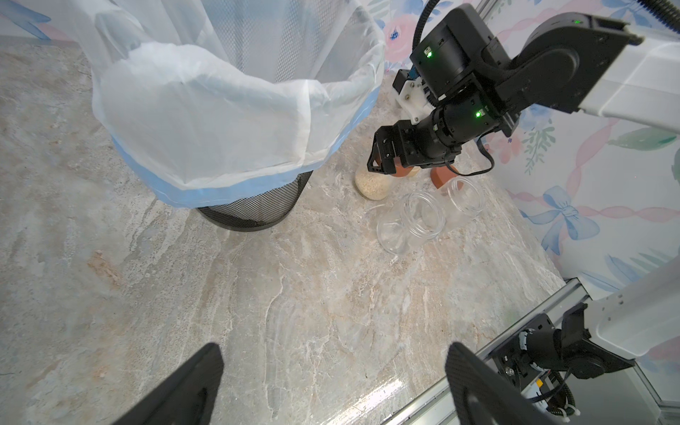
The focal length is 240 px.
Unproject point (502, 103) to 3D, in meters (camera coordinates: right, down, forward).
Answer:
(0.176, -0.111, 0.250)

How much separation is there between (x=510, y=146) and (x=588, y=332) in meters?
0.525

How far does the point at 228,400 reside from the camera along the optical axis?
0.961 feet

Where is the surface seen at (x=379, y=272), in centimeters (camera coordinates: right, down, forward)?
(8.0, 9.7, 43.5)

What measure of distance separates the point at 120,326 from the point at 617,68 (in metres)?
0.548

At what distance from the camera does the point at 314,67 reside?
31.8 cm

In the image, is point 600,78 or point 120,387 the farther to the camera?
point 120,387

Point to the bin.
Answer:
(254, 217)

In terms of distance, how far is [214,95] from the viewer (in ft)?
0.462

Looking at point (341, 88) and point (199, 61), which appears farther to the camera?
point (341, 88)

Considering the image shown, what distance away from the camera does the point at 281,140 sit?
0.174 meters

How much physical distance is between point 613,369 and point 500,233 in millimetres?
304

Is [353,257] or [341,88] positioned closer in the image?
[341,88]

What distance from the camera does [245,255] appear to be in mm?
370

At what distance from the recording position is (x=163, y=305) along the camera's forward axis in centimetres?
31.0

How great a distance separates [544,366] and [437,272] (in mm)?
239

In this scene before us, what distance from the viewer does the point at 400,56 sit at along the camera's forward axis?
74.6 cm

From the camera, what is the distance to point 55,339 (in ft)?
0.869

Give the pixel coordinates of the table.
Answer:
(331, 275)
